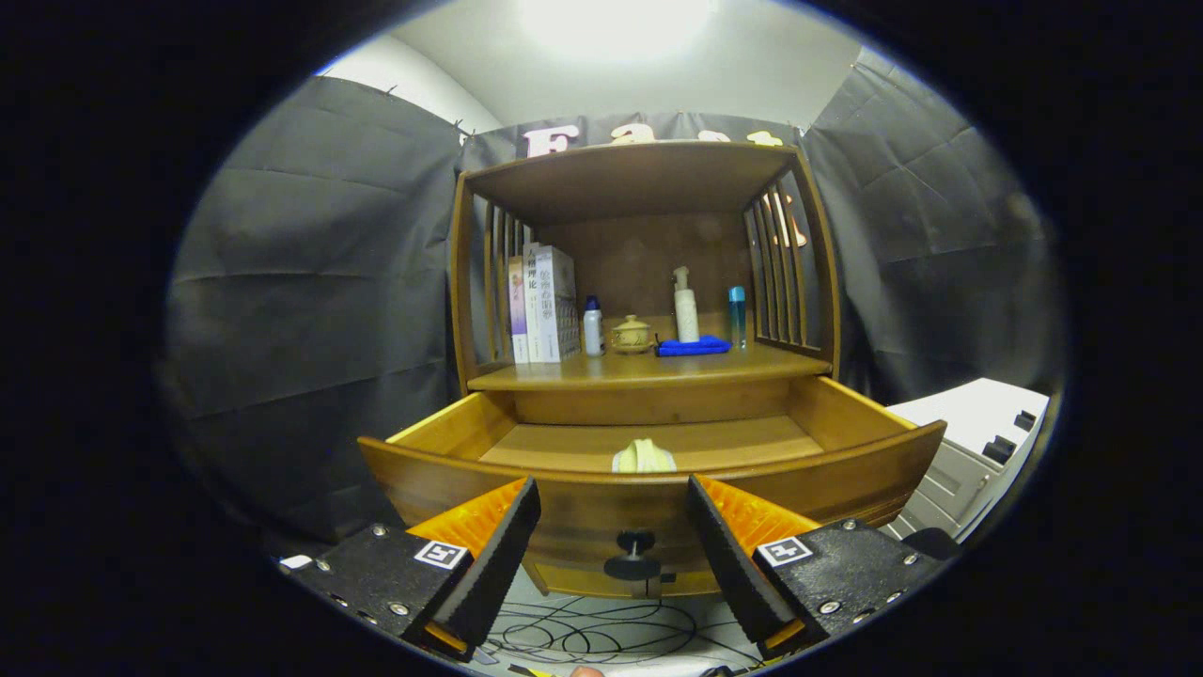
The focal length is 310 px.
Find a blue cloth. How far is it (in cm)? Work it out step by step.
Location: (694, 347)
Opposite edges: (656, 349), (730, 343)
Size in the image = sqrt((730 - 656)^2 + (349 - 343)^2) = 74 px
True size: about 13.9 cm
Distance from the camera = focal length * true size / size in the image = 310 * 13.9 / 74 = 58.2 cm
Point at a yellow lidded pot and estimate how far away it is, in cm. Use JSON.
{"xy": [631, 337], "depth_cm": 60.3}
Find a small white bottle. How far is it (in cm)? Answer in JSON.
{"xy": [592, 329], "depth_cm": 60.9}
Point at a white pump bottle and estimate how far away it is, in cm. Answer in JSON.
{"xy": [686, 308], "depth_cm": 61.8}
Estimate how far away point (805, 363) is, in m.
0.38
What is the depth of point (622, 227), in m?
0.69
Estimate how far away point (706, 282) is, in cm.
68.6
